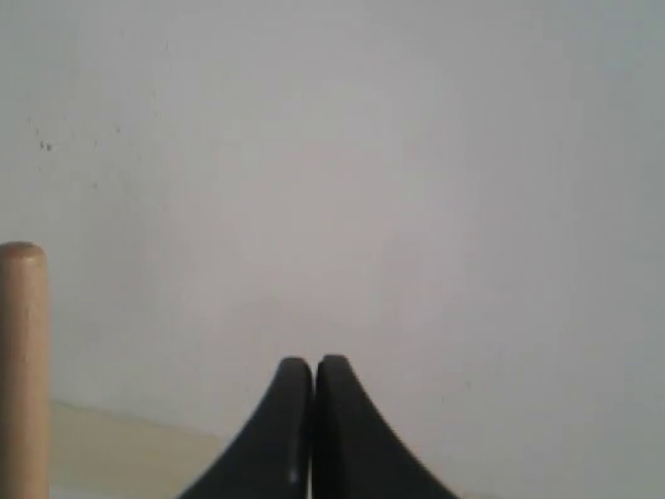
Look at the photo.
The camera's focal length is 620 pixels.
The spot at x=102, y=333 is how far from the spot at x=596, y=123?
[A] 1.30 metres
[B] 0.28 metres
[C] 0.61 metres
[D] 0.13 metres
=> C
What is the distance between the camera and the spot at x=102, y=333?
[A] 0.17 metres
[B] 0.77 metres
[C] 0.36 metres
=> B
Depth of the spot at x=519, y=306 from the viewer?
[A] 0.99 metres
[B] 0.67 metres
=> B
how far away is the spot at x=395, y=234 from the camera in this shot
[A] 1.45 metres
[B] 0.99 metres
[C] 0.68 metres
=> C
